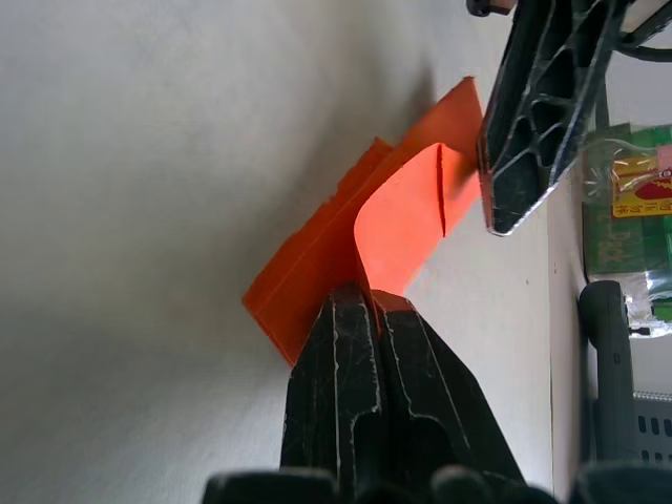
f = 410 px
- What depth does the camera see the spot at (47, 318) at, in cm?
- roughly 6.5 centimeters
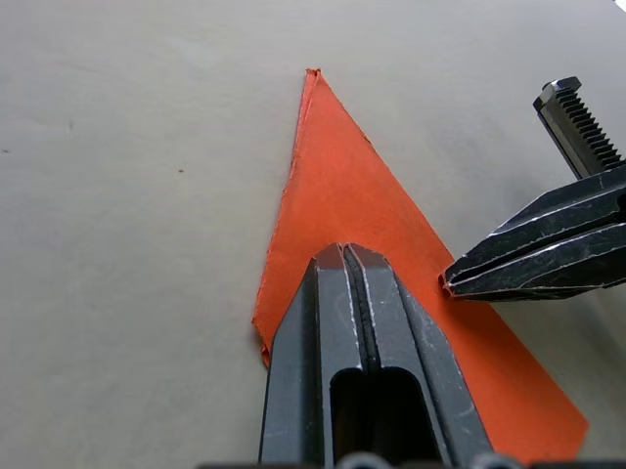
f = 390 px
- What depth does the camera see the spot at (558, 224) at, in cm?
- roughly 11.5 centimeters
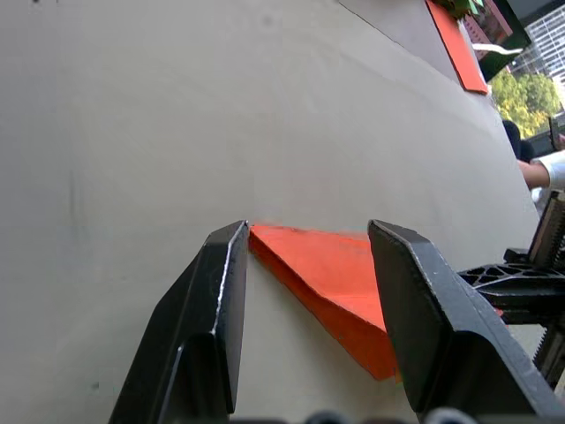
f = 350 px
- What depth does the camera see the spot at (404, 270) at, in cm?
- roughly 7.3 centimeters
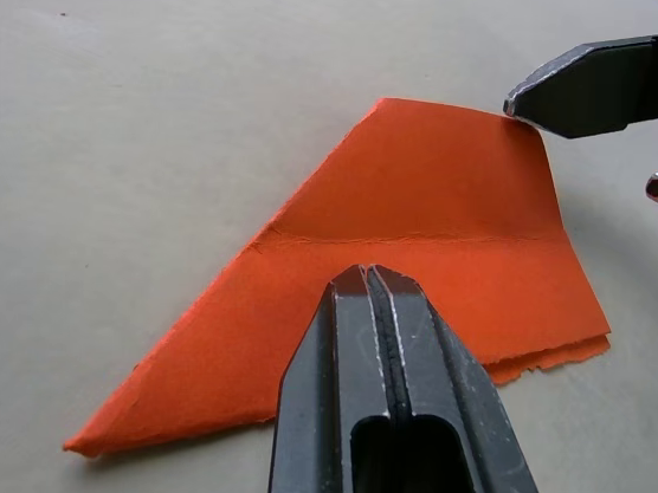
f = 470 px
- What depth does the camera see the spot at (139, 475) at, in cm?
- roughly 8.0 centimeters
